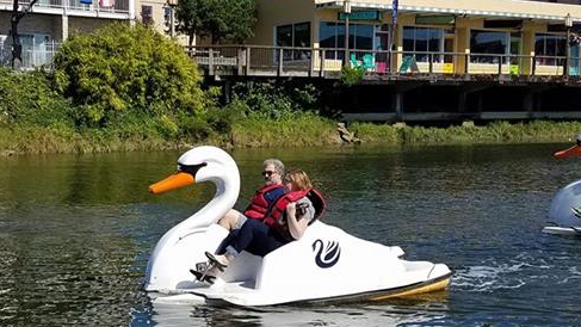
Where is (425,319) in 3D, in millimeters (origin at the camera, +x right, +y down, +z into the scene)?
(1419, 1643, 9502)

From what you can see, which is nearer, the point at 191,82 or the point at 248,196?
the point at 248,196

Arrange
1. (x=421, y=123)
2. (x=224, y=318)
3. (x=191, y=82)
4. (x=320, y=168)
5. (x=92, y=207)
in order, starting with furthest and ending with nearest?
(x=421, y=123)
(x=191, y=82)
(x=320, y=168)
(x=92, y=207)
(x=224, y=318)

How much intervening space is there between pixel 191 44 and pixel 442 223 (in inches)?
1324

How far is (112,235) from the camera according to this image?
14.2m

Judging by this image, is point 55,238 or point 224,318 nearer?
point 224,318

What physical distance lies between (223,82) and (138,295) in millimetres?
29380

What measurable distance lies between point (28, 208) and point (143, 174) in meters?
6.59

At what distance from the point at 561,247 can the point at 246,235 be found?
604 centimetres

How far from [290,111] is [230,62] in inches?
136

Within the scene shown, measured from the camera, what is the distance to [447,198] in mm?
19355

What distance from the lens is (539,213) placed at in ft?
56.3

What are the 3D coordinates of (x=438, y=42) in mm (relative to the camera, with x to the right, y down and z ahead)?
(7777, -6392, 47032)

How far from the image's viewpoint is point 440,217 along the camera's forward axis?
16496mm

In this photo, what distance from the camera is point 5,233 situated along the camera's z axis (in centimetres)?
1437

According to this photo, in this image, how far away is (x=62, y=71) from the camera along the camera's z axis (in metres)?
34.1

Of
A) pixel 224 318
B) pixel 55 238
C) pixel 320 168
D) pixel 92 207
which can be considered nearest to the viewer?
pixel 224 318

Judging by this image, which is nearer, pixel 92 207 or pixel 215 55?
pixel 92 207

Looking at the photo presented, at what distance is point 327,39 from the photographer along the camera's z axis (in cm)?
4382

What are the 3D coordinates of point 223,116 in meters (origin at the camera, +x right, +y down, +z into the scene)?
(-2.72, -1.92, 35.90)

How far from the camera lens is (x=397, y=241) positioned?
1407cm

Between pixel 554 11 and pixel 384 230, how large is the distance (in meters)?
38.3

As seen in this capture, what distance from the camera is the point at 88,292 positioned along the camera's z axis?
10.5m
